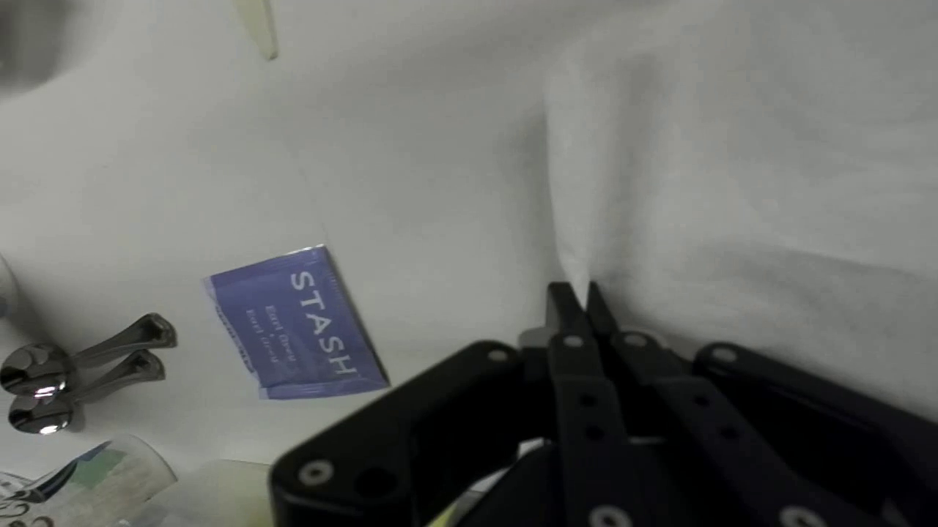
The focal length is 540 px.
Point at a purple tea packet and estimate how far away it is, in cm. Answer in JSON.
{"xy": [288, 317], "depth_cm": 23.5}
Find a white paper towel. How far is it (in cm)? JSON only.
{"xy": [744, 108], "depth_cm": 13.3}
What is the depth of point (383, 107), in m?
0.175
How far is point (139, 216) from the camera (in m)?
0.252
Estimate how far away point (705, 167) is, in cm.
14.2
